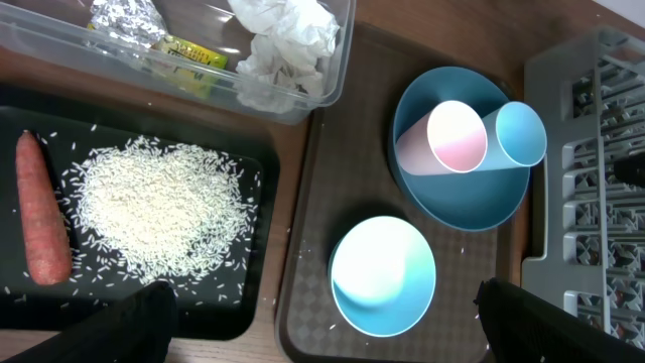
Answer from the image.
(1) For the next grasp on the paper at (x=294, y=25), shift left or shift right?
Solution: left
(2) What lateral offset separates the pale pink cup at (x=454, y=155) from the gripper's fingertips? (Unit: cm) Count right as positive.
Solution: +14.5
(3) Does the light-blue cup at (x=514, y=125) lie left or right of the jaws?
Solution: right
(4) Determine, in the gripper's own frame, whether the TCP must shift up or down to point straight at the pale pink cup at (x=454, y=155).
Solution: down
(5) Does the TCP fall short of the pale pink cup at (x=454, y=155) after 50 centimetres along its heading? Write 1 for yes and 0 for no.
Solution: 0
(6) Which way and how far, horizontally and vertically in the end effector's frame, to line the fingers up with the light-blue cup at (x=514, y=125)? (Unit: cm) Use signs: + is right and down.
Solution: [+23.0, +4.0]
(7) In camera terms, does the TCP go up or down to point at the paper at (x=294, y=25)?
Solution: up
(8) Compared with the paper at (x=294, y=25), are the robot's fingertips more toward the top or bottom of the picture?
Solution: bottom
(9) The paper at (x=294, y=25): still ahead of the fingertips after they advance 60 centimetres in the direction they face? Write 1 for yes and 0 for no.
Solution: 0
